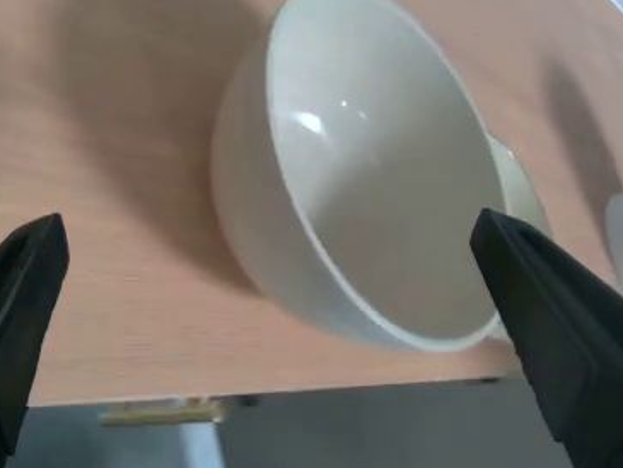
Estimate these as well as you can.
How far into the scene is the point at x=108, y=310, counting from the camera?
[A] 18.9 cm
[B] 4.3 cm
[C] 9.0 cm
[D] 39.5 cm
A
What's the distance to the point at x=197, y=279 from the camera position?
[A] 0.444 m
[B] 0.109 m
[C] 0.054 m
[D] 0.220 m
D
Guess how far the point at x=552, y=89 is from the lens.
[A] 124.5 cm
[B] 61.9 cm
B
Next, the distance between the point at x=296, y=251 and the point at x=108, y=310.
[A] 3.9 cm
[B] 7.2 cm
B
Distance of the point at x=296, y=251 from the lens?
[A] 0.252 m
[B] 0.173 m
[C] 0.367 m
B
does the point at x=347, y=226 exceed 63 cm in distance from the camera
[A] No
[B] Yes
A
